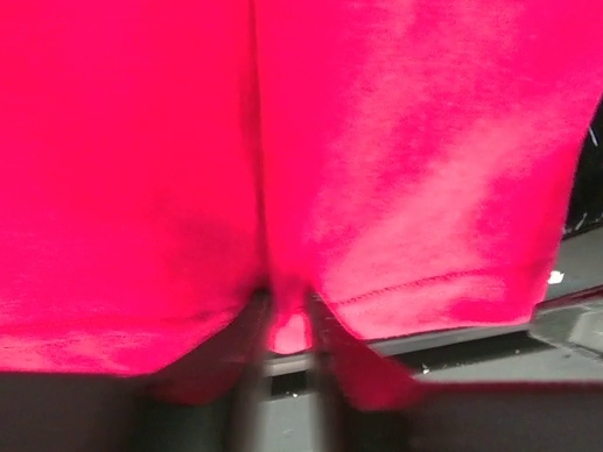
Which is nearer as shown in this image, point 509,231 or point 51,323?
point 51,323

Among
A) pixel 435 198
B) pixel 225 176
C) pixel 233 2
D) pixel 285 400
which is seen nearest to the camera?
pixel 233 2

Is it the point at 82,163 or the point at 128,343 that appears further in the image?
the point at 128,343

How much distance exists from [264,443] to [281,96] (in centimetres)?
15.1

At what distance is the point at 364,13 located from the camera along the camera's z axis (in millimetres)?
110

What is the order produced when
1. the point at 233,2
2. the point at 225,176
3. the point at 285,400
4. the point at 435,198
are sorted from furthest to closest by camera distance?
1. the point at 285,400
2. the point at 435,198
3. the point at 225,176
4. the point at 233,2

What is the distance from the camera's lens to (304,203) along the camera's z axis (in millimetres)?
130

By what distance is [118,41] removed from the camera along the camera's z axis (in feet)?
0.33

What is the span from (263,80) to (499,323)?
12.2 centimetres

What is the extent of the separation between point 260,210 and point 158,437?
0.10 metres

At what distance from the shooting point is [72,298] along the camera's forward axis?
12.6 centimetres

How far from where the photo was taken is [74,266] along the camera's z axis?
12.1 centimetres

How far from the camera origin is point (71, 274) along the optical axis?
0.12 m

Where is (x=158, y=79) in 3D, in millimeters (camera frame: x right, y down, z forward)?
(-33, -34, 106)

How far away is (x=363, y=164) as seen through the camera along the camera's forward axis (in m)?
0.13

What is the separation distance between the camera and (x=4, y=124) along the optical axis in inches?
3.97

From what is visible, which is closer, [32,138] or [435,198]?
[32,138]

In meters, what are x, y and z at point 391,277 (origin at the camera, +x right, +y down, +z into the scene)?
(0.030, 0.018, 0.154)

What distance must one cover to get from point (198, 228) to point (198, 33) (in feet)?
0.17

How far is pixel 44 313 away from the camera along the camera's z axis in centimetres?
12.7

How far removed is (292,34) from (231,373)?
0.08 meters

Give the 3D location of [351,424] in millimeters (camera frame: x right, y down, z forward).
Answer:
(5, 20, 46)

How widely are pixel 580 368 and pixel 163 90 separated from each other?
0.25 metres
